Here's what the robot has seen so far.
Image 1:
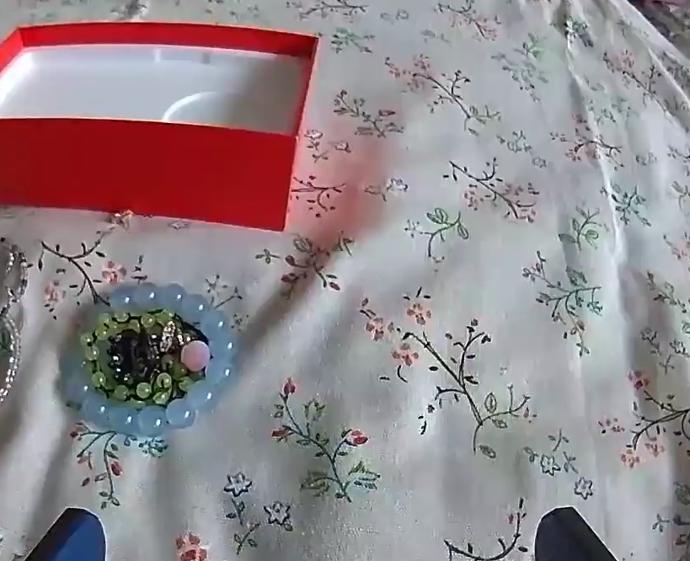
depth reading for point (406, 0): 38.5 cm
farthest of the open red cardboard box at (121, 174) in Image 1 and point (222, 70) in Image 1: Point (222, 70) in Image 1
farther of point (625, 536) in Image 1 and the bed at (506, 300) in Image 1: The bed at (506, 300) in Image 1
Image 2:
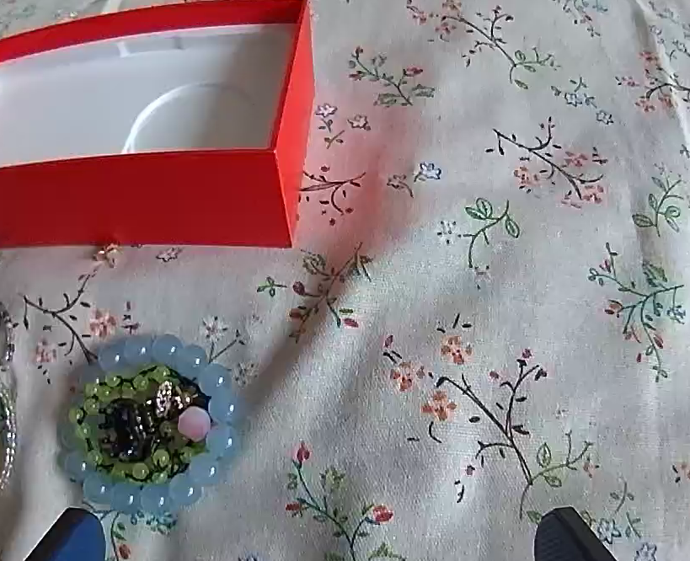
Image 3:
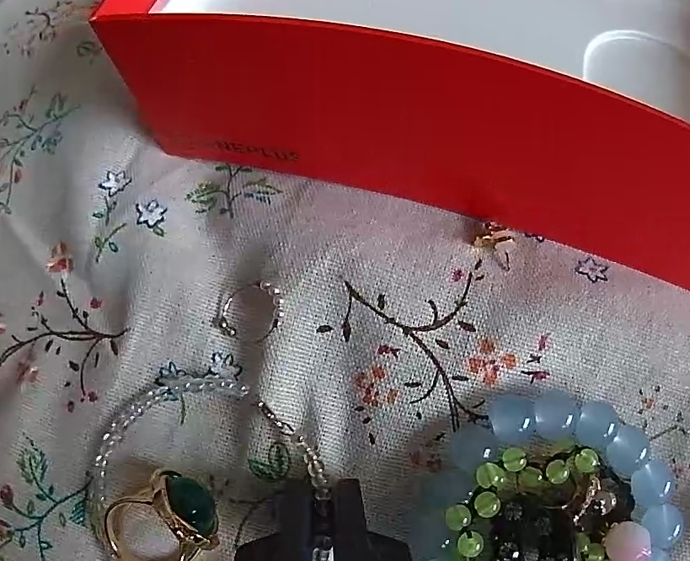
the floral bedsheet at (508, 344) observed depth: 12.2 cm
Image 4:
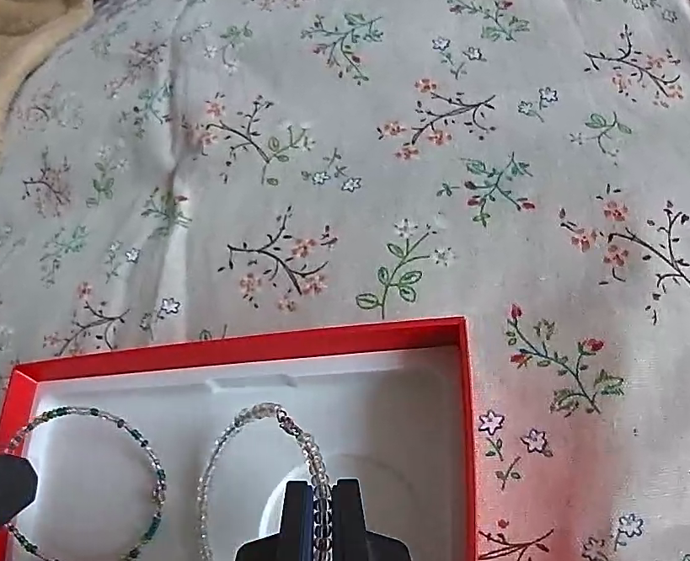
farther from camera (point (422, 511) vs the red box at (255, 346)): The red box at (255, 346)
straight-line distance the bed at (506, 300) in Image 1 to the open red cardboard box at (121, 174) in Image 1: 18.5 cm
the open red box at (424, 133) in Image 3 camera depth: 11.2 cm
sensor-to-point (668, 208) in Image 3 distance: 10.1 cm
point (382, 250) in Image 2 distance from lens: 19.1 cm
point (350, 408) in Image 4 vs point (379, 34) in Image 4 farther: Point (379, 34) in Image 4
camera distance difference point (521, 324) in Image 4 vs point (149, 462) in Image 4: 2.6 cm
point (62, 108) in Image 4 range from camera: 34.8 cm
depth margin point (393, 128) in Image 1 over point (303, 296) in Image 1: 7.7 cm
